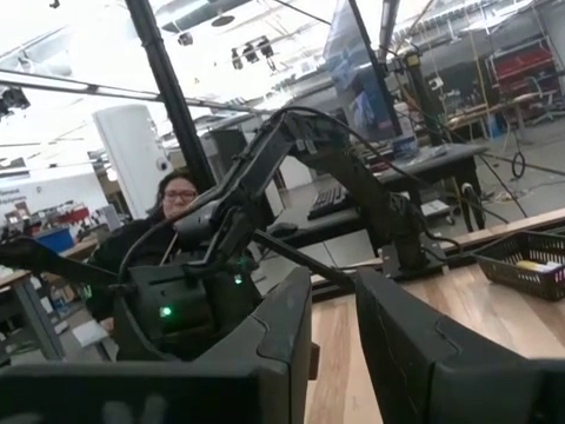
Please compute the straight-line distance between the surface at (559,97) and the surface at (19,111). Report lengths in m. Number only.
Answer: 6.07
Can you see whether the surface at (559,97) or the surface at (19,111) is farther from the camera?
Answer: surface at (19,111)
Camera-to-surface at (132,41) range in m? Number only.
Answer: 3.84
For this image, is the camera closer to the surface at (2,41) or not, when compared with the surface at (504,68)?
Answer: yes
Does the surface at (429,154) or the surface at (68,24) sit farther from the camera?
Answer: surface at (68,24)
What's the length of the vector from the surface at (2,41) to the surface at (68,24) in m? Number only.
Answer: 0.58
